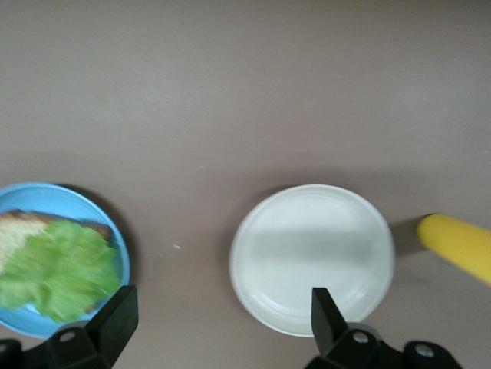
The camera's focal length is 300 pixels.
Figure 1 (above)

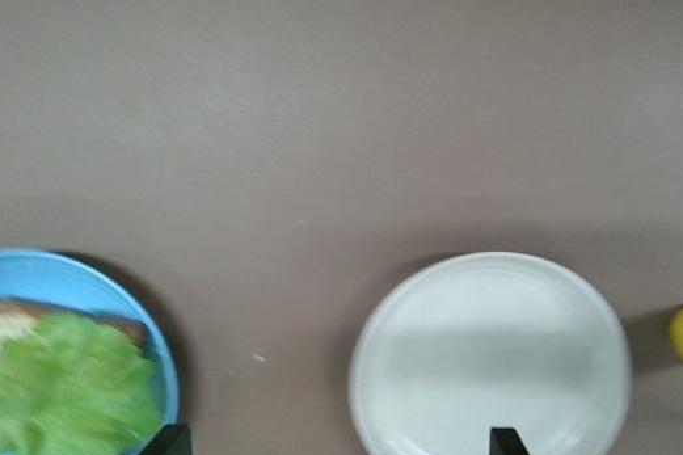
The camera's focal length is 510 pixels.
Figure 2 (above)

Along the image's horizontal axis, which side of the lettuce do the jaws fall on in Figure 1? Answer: right
